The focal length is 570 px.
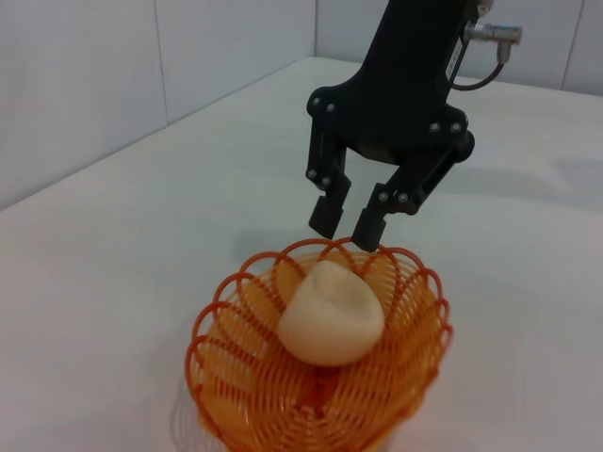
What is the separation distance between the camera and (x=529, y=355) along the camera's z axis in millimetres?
362

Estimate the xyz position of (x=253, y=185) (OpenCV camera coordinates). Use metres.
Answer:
(-0.040, -0.042, 0.552)

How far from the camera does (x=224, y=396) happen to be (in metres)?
0.312

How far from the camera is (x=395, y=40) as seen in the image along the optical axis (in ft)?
0.940

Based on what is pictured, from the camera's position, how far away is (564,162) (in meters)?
0.609

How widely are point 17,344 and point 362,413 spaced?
0.712 feet

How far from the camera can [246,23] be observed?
760 mm

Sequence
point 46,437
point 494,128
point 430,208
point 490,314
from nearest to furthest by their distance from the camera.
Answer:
point 46,437, point 490,314, point 430,208, point 494,128

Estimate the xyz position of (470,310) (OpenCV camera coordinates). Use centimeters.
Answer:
(12.1, 5.6, 39.8)

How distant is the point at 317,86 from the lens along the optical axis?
0.814 meters

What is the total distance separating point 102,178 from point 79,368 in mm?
256

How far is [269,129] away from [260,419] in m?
0.425

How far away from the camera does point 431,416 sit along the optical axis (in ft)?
1.046

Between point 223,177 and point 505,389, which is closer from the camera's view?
point 505,389

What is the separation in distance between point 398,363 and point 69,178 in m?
0.372

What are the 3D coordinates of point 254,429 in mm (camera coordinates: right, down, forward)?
(-21, 105, 302)

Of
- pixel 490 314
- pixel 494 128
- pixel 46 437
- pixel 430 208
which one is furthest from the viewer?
pixel 494 128

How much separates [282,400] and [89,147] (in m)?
0.366

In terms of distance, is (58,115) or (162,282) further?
(58,115)

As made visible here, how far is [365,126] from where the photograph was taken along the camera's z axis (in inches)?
11.58

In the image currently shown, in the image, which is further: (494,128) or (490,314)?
(494,128)

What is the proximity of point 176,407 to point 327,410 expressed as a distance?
84 mm

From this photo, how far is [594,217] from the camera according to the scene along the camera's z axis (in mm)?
512
